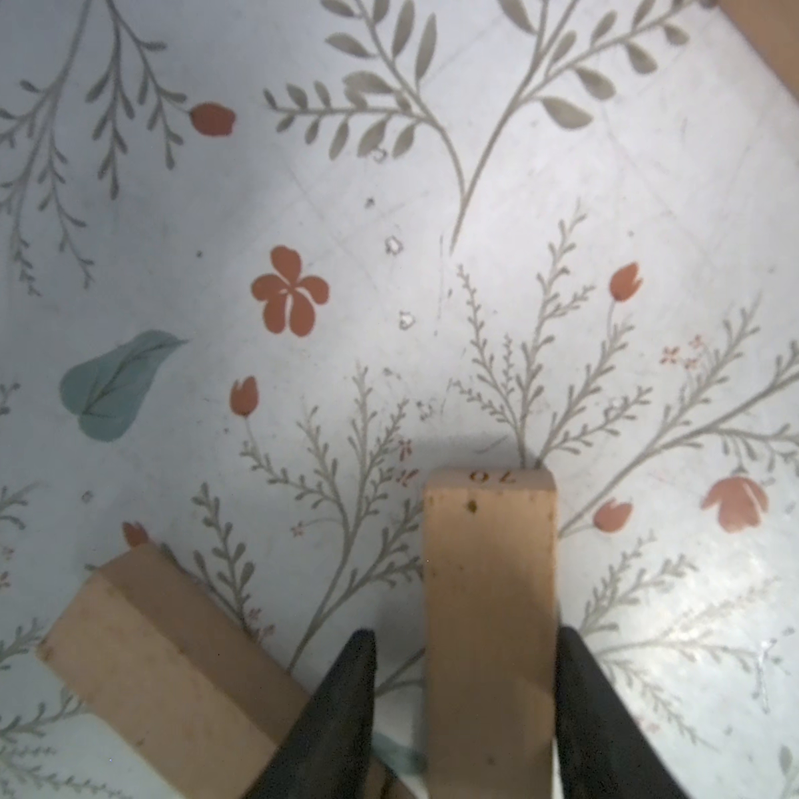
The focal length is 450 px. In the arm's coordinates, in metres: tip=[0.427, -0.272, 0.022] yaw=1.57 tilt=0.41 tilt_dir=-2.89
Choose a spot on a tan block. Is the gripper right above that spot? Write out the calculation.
Tan block: at (488, 553)
Going straight down, the gripper lands at: (459, 650)
Error right in the image: about 0.006 m
Error up in the image: about 0.025 m
Image right, in the arm's axes = (cos(yaw), sin(yaw)) = (cos(1.57), sin(1.57)) = (0.001, 1.000)
Image up, in the arm's axes = (-sin(yaw), cos(yaw)) = (-1.000, 0.001)
Move = error right * image right + error up * image up = 0.006 * (0.001, 1.000) + 0.025 * (-1.000, 0.001) = (-0.025, 0.006) m
New position = tip + move = (0.427, -0.272) + (-0.025, 0.006) = (0.402, -0.266) m
Length of the move = sqrt((-0.025)^2 + 0.006^2) = 0.026 m
Lined up (within 0.02 m)? 0.026 >= 0.02, so no
